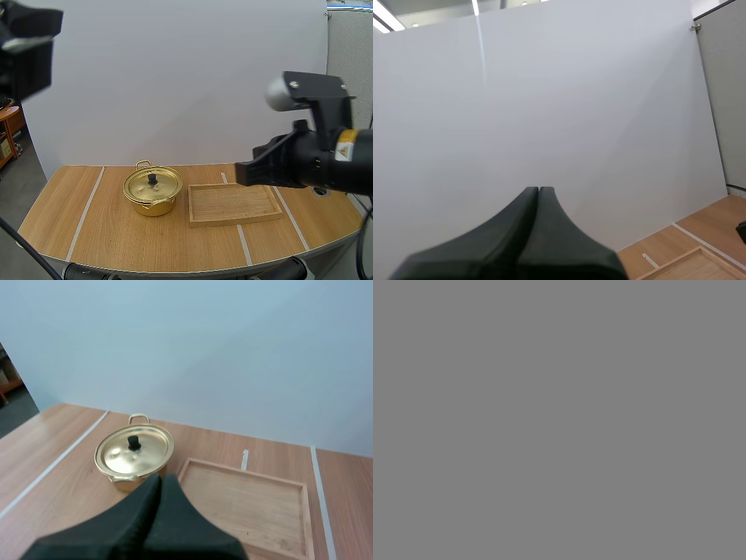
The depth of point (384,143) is 0.535 m.
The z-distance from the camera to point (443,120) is 0.567 m.
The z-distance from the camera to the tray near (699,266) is 0.583 m.
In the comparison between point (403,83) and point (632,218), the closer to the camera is point (403,83).
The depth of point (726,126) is 0.775 m.
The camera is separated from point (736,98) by 0.713 m.
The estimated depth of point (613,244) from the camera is 0.734 m.
